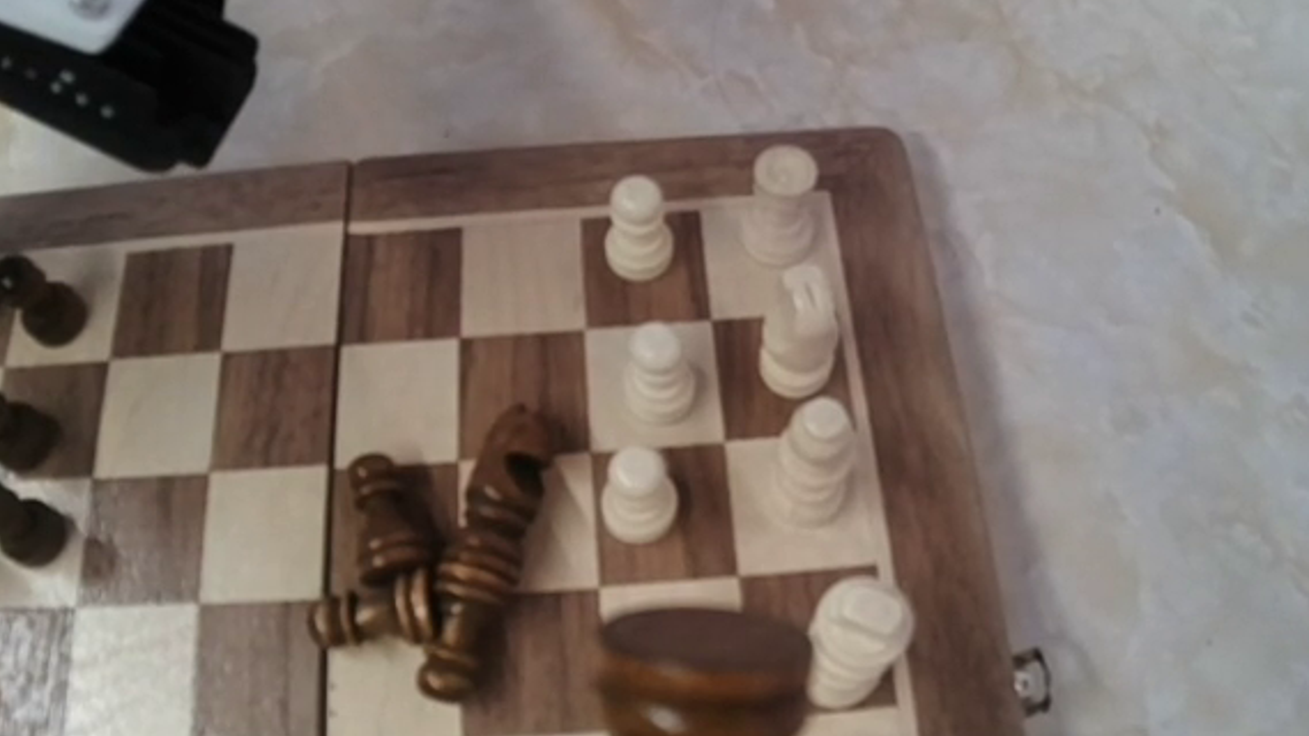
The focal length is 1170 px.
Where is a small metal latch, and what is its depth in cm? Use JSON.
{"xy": [1031, 672], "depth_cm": 23.9}
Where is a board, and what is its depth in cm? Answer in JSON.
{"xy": [470, 300], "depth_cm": 27.8}
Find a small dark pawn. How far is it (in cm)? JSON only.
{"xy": [19, 433], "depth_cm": 25.1}
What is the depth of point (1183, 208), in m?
0.317
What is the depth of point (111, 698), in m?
0.230
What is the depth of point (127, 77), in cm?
19.1
